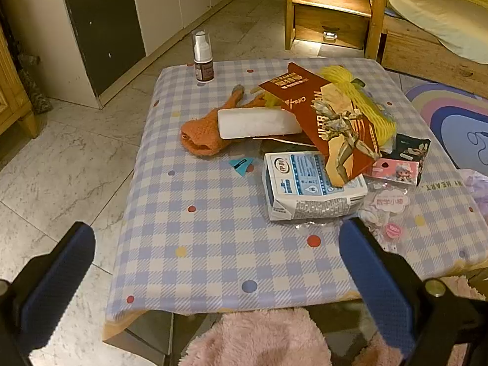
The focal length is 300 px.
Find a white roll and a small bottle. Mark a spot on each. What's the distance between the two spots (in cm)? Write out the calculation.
White roll: pixel (257, 122), depth ≈ 35.8 cm
Small bottle: pixel (202, 58), depth ≈ 51.7 cm
Offset in the image plane ≈ 14.3 cm
Depth offset = 51.7 - 35.8 = 15.9 cm
Straight-line distance = √(offset in the image plane² + depth offset²) = √(14.3² + 15.9²) = 21.4 cm
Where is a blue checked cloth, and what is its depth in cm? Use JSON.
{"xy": [217, 243], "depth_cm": 31.0}
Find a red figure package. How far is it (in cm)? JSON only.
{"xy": [330, 119], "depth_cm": 32.2}
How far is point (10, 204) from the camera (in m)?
0.90
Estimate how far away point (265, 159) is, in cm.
32.5
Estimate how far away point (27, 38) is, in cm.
112.3
